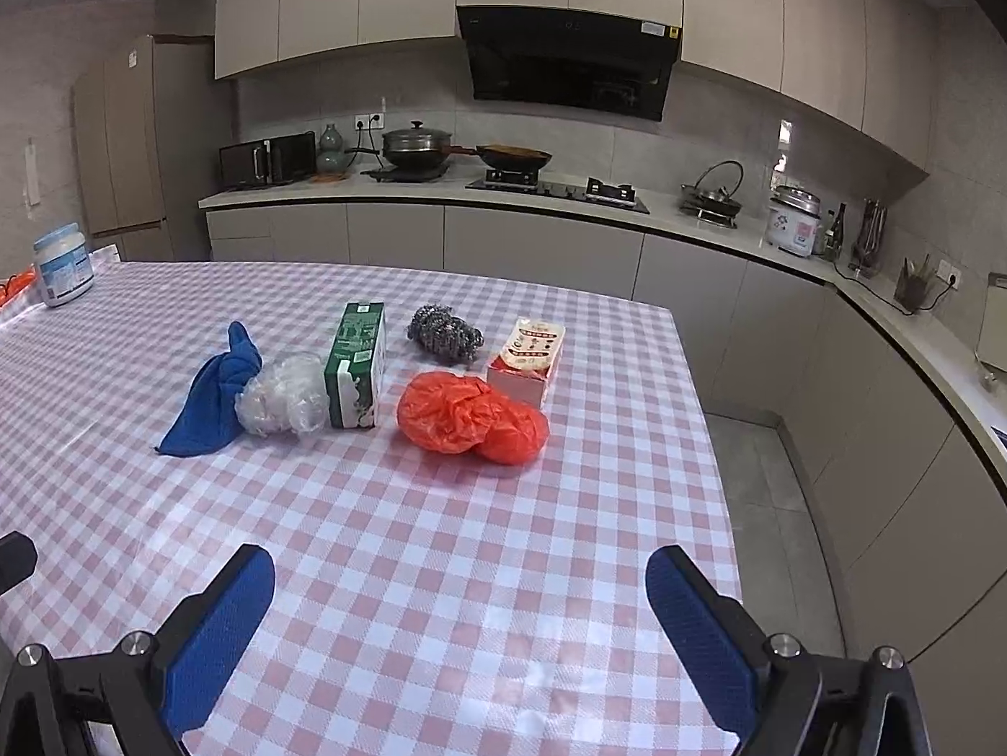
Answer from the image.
How far into the scene is the red-and-white box, counting from the camera in centimeters?
Depth: 36.9 cm.
Report the point-to-point distance between the blue cloth at pixel [208, 425] and the red-and-white box at pixel [525, 367]. Use centimeters.
Estimated: 27.3 cm.
Work out how far the red plastic bag at pixel [448, 412] is from the green carton at pixel [352, 374]. Use centimeters.
That's roughly 8.1 cm.
Figure out the length of the red plastic bag at pixel [448, 412]. Use centimeters.
Maybe 10.9 cm.
Say the depth of the blue cloth at pixel [208, 425]. Use centimeters.
Roughly 32.9 cm.
